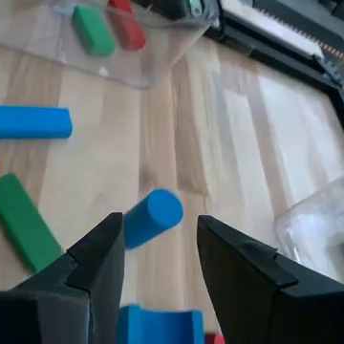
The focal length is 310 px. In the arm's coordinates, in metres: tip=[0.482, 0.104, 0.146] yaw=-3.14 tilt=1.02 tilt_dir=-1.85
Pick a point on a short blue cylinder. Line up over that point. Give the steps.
Short blue cylinder: at (151, 217)
Spot straight below the gripper: (69, 304)
Gap right in the image ~ 0.036 m
Gap up in the image ~ 0.049 m
Image right, in the arm's axes = (cos(yaw), sin(yaw)) = (cos(-3.14), sin(-3.14)) = (-1.000, -0.002)
Image up, in the arm's axes = (-sin(yaw), cos(yaw)) = (0.002, -1.000)
Move = gap right * image right + gap up * image up = 0.036 * (-1.000, -0.002) + 0.049 * (0.002, -1.000) = (-0.036, -0.049) m
Goal = tip + move = (0.482, 0.104) + (-0.036, -0.049) = (0.446, 0.055) m
Distance to move = sqrt((-0.036)**2 + (-0.049)**2) = 0.061 m
Lined up to begin with (within 0.02 m)? 0.061 >= 0.02, so no
